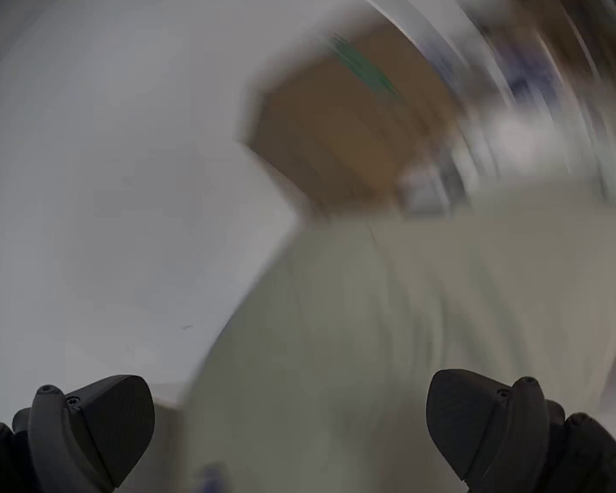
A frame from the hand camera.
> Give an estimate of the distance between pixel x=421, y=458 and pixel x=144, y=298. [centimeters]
About 126.4 centimeters.
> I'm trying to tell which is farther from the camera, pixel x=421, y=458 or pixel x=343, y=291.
Pixel x=343, y=291, it's more distant.
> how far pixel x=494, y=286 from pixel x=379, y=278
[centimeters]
About 23.1 centimeters apart.
